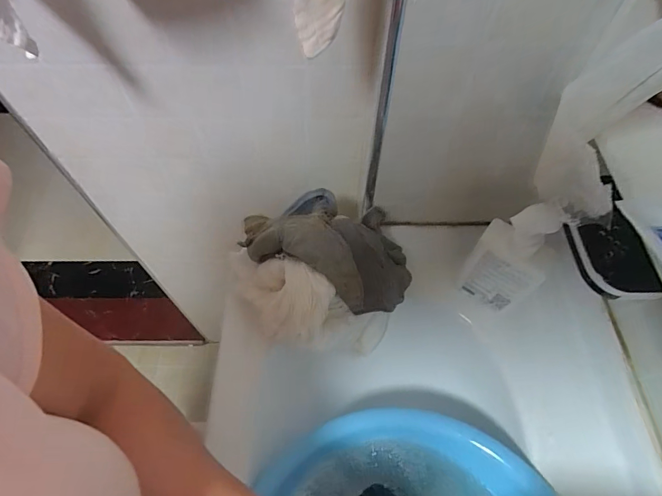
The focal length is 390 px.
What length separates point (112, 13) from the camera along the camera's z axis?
0.394 m

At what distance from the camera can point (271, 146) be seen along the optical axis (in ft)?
1.793

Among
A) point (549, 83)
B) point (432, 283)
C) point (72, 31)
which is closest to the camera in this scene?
point (549, 83)

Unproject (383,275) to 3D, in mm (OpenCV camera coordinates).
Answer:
(63, 33, 474)

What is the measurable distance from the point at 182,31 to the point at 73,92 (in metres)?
0.165

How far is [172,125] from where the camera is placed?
1.681ft

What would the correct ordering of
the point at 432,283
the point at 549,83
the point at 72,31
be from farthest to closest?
the point at 432,283 → the point at 72,31 → the point at 549,83

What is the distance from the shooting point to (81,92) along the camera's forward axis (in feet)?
1.536

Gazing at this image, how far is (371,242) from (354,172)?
144 millimetres

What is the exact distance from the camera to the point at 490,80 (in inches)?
14.85

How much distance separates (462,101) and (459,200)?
0.500 feet

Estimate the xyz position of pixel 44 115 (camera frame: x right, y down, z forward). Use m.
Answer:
(-0.365, -0.168, 0.499)

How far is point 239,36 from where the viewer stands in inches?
16.50

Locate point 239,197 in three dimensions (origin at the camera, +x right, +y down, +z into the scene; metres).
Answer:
(-0.155, -0.086, 0.666)

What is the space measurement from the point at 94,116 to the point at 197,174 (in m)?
0.152

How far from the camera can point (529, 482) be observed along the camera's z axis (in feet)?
1.353

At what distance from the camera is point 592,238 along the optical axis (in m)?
0.388

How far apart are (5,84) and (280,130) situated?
32.1cm

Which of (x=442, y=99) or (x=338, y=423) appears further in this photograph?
(x=338, y=423)

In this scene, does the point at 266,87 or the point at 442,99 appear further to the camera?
the point at 266,87

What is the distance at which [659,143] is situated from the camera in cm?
31.4

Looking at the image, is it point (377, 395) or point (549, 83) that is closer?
point (549, 83)

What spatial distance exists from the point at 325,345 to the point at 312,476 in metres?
0.144
